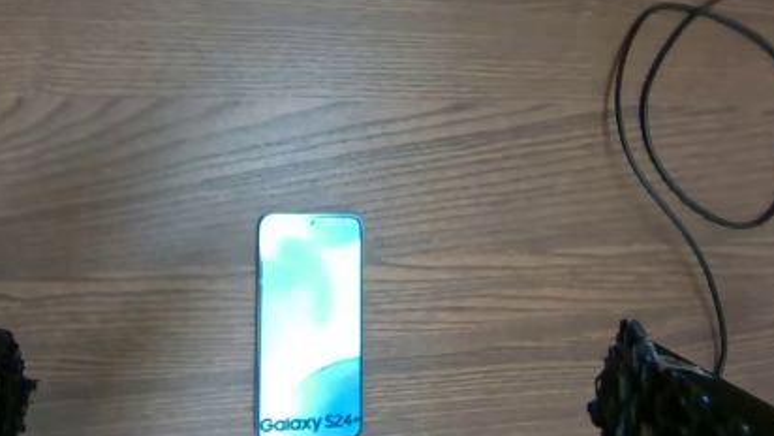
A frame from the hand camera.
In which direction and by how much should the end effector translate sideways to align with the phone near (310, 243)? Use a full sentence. The lateral move that lines the hand up with the phone is 0.3 in left.
